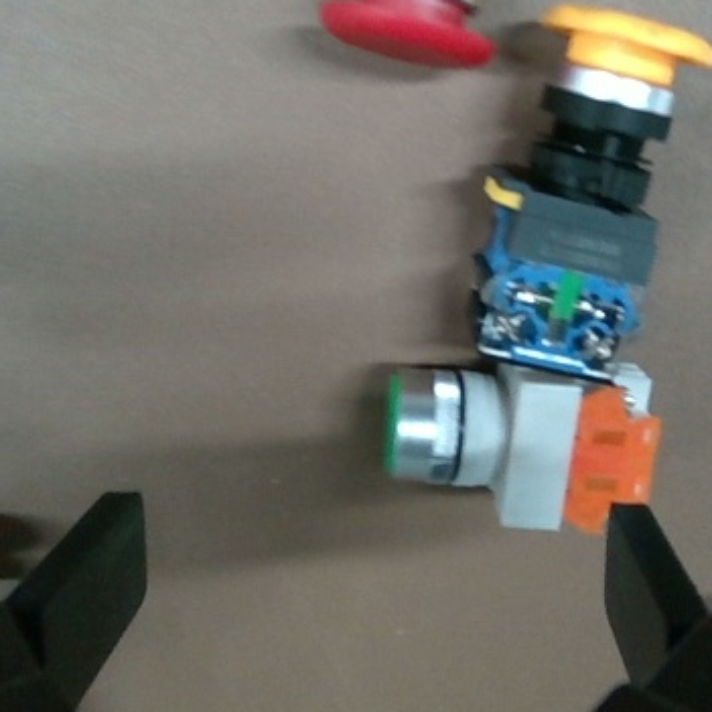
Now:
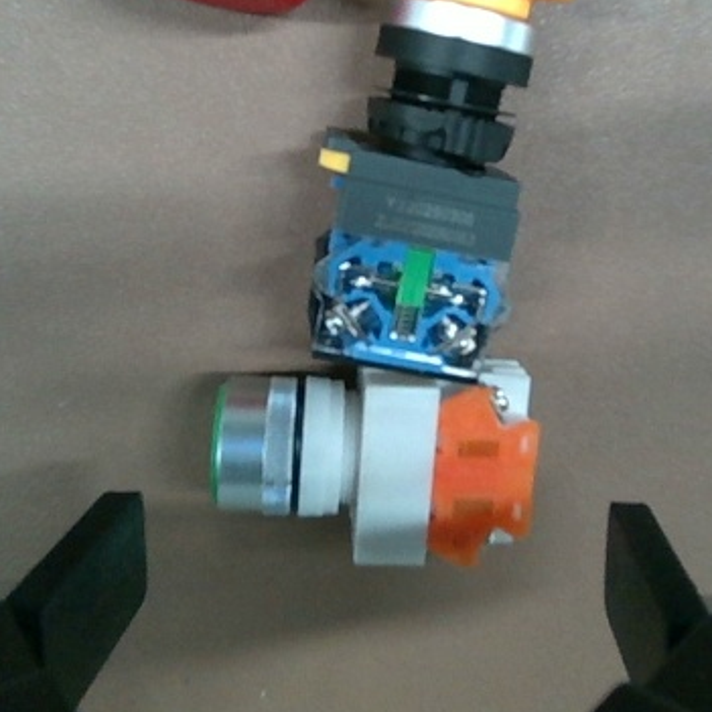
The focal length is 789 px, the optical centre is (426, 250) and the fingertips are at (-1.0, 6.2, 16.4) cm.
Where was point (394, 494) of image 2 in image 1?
[538, 471]
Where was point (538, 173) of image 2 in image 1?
[662, 205]
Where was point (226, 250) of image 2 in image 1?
[398, 261]
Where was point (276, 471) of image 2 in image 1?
[443, 449]
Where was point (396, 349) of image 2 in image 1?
[547, 353]
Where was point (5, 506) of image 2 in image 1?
[200, 466]
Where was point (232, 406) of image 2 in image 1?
[406, 394]
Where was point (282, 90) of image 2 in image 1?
[452, 130]
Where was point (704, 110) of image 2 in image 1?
out of view
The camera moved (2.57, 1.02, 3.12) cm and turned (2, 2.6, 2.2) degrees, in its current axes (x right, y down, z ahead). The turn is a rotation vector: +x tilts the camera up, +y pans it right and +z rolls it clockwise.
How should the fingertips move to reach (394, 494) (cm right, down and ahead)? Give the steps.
Same point in image 1: (538, 471)
Lens distortion: small
Without the rotation = (538, 471) rotated by (-2, -2.6, -2.2) degrees = (512, 496)
Shift in x = 512 - 394 = 118 px
Pixels from centre = 512 - 426 = 86 px
Depth = (focal length * move right - pixels from centre * move ahead) / shift = (789 * 2.57 - 86 * 3.12) / 118 = (2027.73 - 268.32) / 118 = 1759.41 / 118 = 14.9 cm
Right of the camera = (x - centre x) * depth / focal length = (394 - 426) * 14.9 / 789 = -0.6 cm
Down from the camera = (y - centre y) * depth / focal length = (494 - 250) * 14.9 / 789 = 4.6 cm
Offset = (right, down, depth) - fingertips = (-0.6, 4.6, 14.9) - (-1.0, 6.2, 16.4) = (0.4, -1.6, -1.5) cm
Between the fingers? maybe
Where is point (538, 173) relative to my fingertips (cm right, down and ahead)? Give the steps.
Same point in image 1: (662, 205)
Lens distortion: small
Without the rotation = (662, 205) rotated by (-2, -2.6, -2.2) degrees = (622, 225)
Shift in x = 622 - 538 = 84 px
Pixels from centre = 622 - 426 = 196 px
Depth = (focal length * move right - pixels from centre * move ahead) / shift = (789 * 2.57 - 196 * 3.12) / 84 = (2027.73 - 611.52) / 84 = 1416.21 / 84 = 16.9 cm
Right of the camera = (x - centre x) * depth / focal length = (538 - 426) * 16.9 / 789 = 2.4 cm
Down from the camera = (y - centre y) * depth / focal length = (173 - 250) * 16.9 / 789 = -1.6 cm
Offset = (right, down, depth) - fingertips = (2.4, -1.6, 16.9) - (-1.0, 6.2, 16.4) = (3.4, -7.8, 0.5) cm
Between the fingers? no
